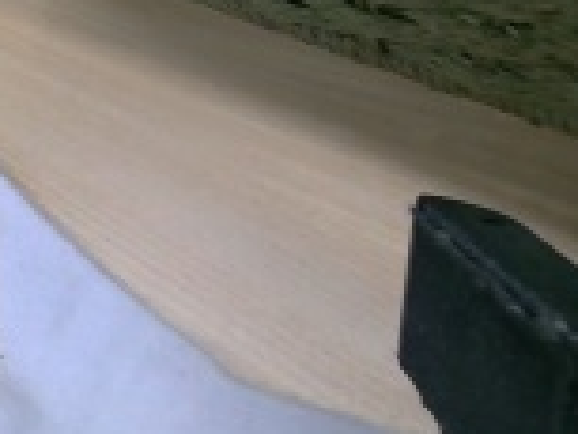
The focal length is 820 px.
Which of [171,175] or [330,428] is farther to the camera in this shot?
[171,175]

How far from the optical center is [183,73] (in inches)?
8.43

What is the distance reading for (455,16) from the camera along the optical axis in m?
0.175

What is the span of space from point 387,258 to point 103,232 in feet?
0.215

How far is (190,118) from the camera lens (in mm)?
205

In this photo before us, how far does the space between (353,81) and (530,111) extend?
4.1 cm

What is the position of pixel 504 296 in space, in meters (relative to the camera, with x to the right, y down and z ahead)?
(0.019, 0.007, 0.082)

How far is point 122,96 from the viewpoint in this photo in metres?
0.214

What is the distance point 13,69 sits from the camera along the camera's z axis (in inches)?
8.98

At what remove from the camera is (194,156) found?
19.8cm

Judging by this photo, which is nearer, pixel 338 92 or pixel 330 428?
pixel 330 428

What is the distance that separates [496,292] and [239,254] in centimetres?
10.4

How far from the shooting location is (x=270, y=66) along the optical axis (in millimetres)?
210

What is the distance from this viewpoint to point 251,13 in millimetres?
214

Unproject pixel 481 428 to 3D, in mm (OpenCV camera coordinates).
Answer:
(18, 21, 87)

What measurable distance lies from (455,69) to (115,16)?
0.328 ft

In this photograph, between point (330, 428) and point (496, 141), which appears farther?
point (496, 141)

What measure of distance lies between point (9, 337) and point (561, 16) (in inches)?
5.10

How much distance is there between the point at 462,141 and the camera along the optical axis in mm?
187

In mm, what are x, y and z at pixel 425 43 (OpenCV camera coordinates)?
(28, -38, 185)

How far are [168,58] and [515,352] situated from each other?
0.157 m
